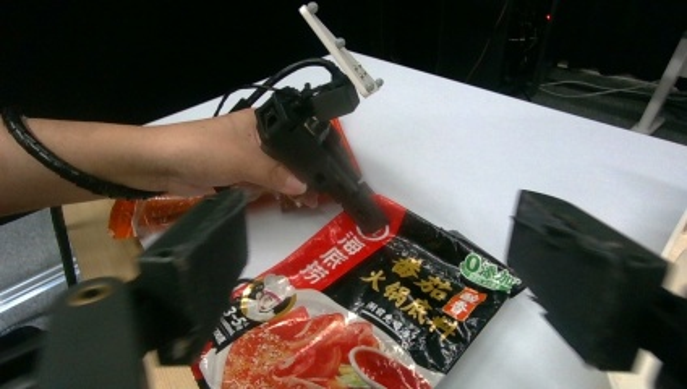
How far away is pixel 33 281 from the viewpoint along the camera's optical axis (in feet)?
3.80

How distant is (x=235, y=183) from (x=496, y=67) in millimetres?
1574

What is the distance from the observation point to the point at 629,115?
1.56m

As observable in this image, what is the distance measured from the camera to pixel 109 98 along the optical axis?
1016 millimetres

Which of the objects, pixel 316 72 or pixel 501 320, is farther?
pixel 316 72

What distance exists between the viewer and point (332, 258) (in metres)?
0.28

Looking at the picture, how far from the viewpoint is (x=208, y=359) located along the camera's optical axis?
0.726ft

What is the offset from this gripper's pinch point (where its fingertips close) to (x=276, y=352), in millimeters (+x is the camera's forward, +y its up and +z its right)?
(109, -94, -51)

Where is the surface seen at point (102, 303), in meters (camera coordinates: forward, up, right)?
(0.058, -0.018, -0.040)

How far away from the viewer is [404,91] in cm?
55.6

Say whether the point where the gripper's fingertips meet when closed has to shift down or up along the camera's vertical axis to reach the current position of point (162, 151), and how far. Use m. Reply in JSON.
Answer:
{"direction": "up", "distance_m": 0.038}

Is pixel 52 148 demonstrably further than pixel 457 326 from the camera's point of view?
Yes

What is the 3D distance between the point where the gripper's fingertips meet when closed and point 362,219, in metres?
0.18

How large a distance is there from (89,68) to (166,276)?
1.17 m

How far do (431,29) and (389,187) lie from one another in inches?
51.43

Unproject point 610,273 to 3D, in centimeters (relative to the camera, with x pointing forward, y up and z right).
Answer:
(6.1, -1.4, 4.7)

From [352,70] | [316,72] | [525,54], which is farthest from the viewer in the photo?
[525,54]

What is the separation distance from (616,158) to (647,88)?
6.083ft

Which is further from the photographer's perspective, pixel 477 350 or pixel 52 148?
pixel 52 148

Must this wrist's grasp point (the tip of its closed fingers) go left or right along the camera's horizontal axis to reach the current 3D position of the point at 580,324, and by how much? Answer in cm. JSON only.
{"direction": "right", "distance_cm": 3.8}

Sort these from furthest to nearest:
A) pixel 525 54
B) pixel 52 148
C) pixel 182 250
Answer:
pixel 525 54 → pixel 52 148 → pixel 182 250

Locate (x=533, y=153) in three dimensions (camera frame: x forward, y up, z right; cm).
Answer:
(40.0, 4.7, 21.8)

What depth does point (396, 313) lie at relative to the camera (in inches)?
9.53

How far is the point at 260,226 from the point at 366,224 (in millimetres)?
115

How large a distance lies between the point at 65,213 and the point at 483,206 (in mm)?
482

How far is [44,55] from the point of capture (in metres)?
0.90

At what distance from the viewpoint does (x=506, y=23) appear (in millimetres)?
1422
